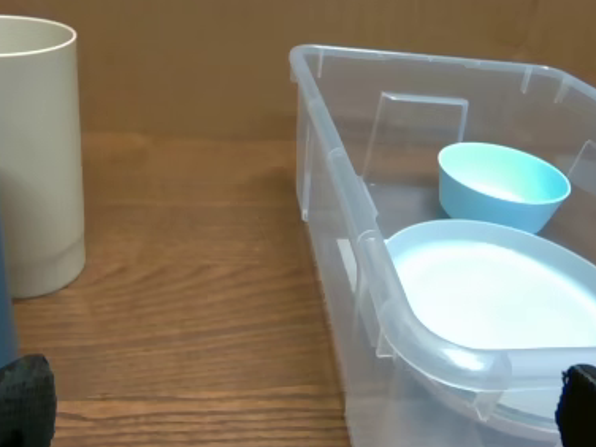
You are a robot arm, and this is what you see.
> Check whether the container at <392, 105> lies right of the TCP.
yes
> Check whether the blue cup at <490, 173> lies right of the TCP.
yes
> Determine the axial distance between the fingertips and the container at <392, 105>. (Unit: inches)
16.6 in
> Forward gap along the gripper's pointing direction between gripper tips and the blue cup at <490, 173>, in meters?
0.390 m
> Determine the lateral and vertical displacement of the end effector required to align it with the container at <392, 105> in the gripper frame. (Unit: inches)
3.1 in to the right, 2.6 in down
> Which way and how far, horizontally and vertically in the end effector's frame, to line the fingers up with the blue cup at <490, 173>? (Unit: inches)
6.9 in to the right, 4.9 in down
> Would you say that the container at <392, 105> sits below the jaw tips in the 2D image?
no
